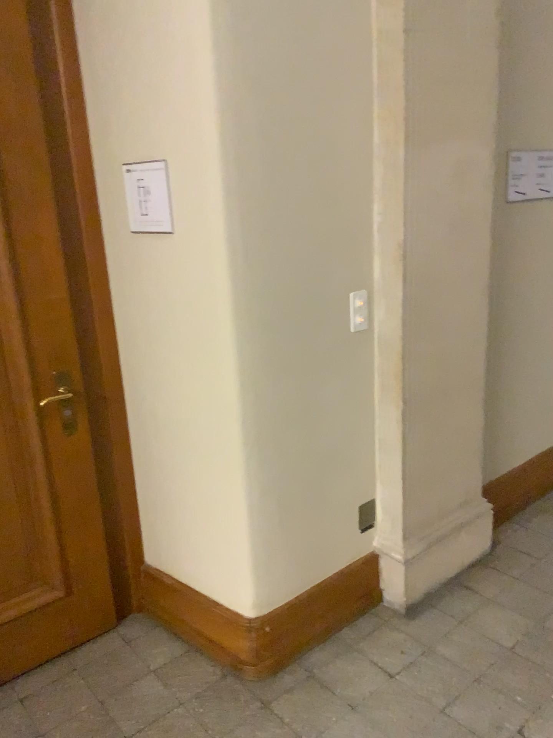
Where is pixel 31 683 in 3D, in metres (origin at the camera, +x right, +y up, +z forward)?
(-0.86, -1.14, 2.15)

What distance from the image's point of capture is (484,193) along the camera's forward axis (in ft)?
7.50

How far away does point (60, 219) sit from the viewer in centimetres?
202

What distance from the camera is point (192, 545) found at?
2.23 m

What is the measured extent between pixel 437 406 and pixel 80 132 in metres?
1.64

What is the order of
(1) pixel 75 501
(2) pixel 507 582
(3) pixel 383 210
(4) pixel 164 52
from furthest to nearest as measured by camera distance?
(2) pixel 507 582 → (1) pixel 75 501 → (3) pixel 383 210 → (4) pixel 164 52

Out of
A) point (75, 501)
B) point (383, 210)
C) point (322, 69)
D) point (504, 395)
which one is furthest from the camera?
point (504, 395)

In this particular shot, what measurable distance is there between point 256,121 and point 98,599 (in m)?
1.84

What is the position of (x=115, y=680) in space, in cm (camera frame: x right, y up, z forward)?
(-56, -112, 215)

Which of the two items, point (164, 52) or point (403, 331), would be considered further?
point (403, 331)

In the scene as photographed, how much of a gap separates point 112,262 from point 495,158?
1688mm

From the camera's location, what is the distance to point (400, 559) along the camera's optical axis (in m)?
2.38

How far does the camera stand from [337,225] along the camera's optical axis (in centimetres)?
204

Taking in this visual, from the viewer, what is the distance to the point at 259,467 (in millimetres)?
2021

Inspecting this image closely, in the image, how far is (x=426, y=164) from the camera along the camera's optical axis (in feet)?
7.02

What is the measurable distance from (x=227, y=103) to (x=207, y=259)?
0.44 m

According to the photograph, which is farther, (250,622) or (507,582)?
(507,582)

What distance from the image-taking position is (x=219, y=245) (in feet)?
5.94

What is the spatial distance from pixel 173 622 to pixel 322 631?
58cm

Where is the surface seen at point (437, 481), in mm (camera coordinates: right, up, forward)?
(662, -491, 2490)

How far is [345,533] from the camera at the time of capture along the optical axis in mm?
2363

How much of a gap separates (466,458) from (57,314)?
5.64 feet

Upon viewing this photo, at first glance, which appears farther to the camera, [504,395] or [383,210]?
[504,395]
